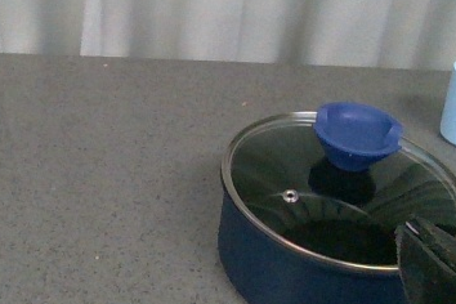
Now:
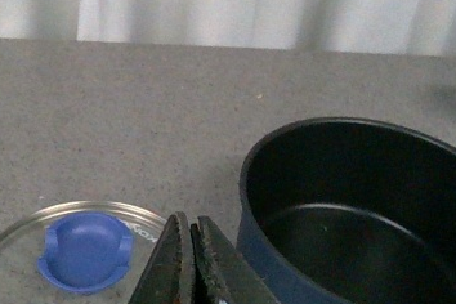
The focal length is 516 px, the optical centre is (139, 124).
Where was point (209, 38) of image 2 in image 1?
[199, 53]
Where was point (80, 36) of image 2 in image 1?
[83, 52]
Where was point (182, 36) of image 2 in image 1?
[175, 52]
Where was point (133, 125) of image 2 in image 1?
[131, 128]
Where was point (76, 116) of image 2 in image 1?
[81, 121]
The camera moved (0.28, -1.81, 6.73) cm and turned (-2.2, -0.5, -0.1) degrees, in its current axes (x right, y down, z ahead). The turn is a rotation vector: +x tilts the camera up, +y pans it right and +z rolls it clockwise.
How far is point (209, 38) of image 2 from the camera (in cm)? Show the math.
In image 1: (199, 53)
Lens distortion: small
Without the rotation = (199, 53) rotated by (2.2, 0.5, 0.1) degrees = (204, 33)
Shift in x = 204 - 209 = -5 px, too small to triangulate
Depth by eye ≈ 65.8 cm
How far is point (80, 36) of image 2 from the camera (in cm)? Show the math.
In image 1: (83, 52)
Lens distortion: small
Without the rotation = (83, 52) rotated by (2.2, 0.5, 0.1) degrees = (87, 32)
Shift in x = 87 - 80 = 7 px, too small to triangulate
Depth by eye ≈ 66.9 cm
